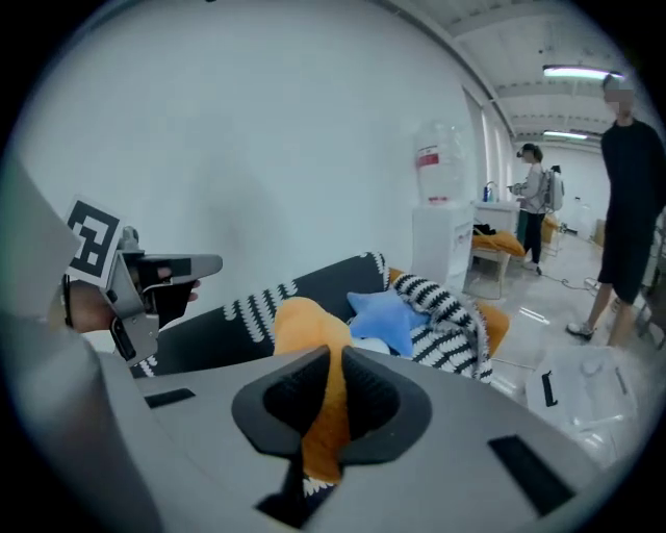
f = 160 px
Along the viewing direction, how far away is the spot at [218, 209]? No need to be exact. 0.48 meters.
Along the viewing direction, how far away is the spot at [319, 207]? No need to be exact. 0.67 meters.
Along the viewing direction, how far away is the spot at [478, 265]? No need to be exact. 1.69 meters.
Along the viewing direction, how far away is the spot at [409, 237]? No need to be exact. 1.00 meters.
Along the viewing direction, how far away is the spot at [296, 251]? No need to be exact. 0.67 meters.
